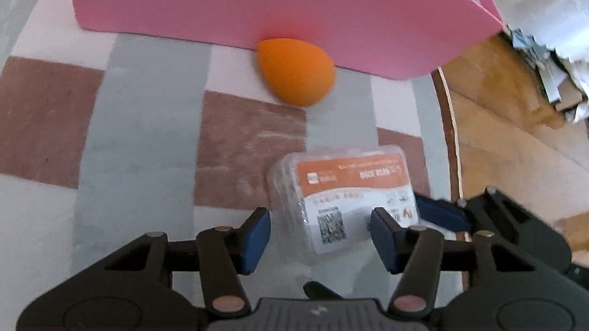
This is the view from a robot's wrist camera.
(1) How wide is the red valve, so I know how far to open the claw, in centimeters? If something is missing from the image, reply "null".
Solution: null
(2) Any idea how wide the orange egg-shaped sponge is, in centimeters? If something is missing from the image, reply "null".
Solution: 5.2 cm.
